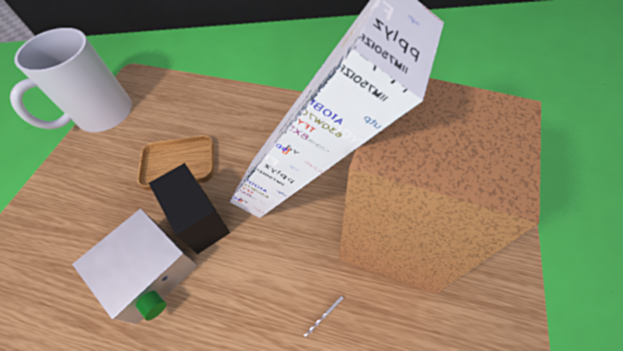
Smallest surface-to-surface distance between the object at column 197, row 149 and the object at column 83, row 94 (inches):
2.8 inches
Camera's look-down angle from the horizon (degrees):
59°
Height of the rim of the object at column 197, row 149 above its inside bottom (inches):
0.3 inches
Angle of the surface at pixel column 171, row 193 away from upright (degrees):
90°
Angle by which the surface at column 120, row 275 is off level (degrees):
0°
